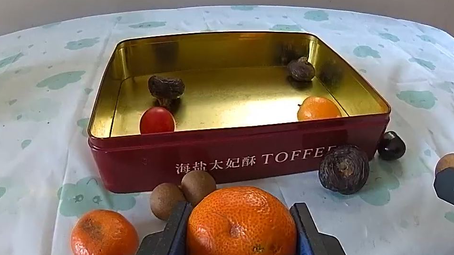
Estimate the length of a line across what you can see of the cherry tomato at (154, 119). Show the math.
Physical size ≈ 2.8 cm
Edges: (140, 120), (173, 118)
Size in the image = √((173 - 140)² + (120 - 118)²) = 33 px
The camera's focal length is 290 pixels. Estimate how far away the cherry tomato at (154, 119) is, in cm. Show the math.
Distance = focal length × physical size / size in the image = 290 × 2.8 / 33 = 24.6 cm
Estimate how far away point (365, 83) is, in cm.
25.6
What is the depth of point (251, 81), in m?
0.336
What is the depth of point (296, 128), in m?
0.198
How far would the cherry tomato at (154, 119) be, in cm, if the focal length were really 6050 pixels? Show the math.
Distance = focal length × physical size / size in the image = 6050 × 2.8 / 33 = 513.3 cm
